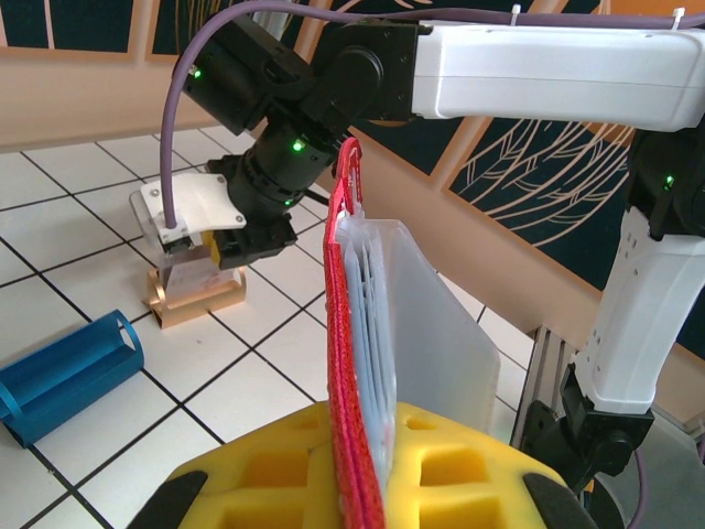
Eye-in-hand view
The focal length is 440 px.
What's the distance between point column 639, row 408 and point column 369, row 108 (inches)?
About 15.4 inches.

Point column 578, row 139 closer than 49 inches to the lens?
Yes.

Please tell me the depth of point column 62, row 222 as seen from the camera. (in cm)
About 49.2 centimeters.

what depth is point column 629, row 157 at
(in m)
About 0.354 meters.

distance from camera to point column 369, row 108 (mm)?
About 292 millimeters.

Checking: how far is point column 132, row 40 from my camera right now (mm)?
About 629 millimeters.

